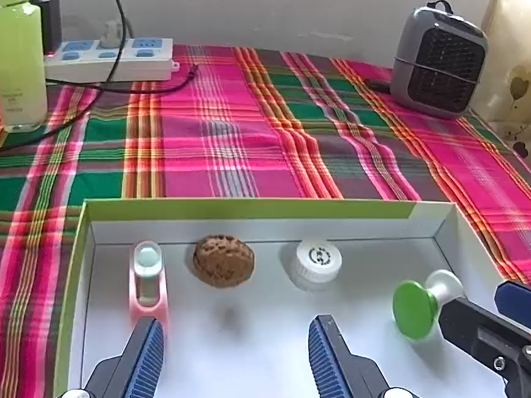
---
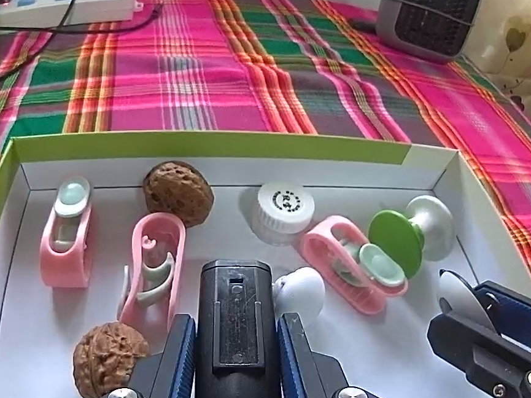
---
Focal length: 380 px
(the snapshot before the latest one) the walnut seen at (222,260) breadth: 33 millimeters
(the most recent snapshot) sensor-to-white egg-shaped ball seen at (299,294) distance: 136 millimeters
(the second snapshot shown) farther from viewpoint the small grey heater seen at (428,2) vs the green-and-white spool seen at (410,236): the small grey heater
